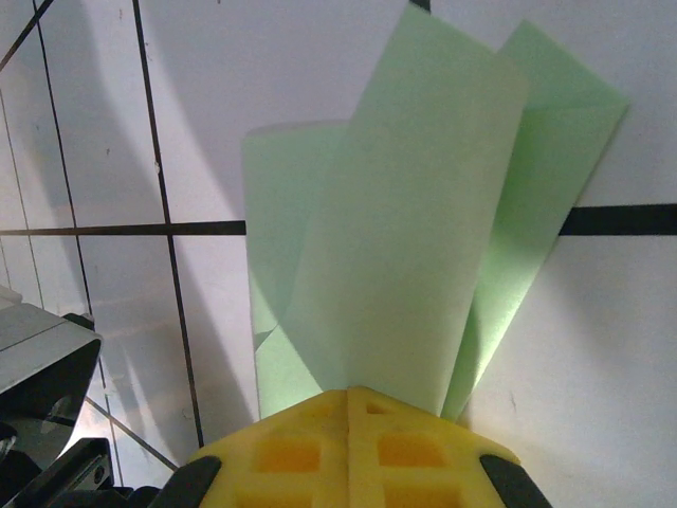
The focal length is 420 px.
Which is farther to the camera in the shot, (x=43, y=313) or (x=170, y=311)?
(x=170, y=311)

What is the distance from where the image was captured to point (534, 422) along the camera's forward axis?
0.068 m

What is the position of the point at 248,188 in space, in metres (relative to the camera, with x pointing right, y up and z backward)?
(-0.023, 0.018, -0.107)

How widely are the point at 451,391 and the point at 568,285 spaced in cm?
2.9

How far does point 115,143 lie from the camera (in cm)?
15.8

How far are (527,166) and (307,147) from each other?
0.150 ft

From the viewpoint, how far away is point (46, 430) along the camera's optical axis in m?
0.118

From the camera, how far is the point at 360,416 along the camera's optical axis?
7.6 centimetres

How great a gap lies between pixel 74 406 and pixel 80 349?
0.095ft

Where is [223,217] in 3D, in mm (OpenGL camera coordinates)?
(-32, 12, -118)

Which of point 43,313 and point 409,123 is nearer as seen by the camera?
point 409,123

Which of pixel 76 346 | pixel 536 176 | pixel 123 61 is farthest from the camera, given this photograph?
pixel 123 61

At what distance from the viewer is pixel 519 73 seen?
0.059 meters

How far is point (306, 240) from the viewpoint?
0.308 ft

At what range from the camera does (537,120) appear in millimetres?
60

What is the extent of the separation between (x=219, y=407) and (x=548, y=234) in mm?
117

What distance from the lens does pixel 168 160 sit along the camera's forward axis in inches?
5.25
